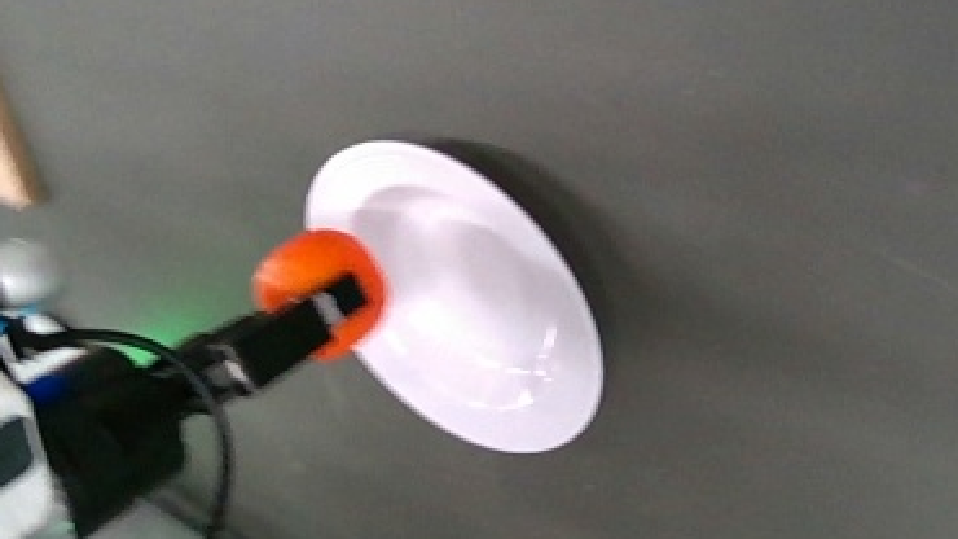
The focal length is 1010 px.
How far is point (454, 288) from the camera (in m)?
0.625
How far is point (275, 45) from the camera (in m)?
0.608
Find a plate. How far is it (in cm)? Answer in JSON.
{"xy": [485, 343], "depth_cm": 63.5}
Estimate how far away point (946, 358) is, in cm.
46.9
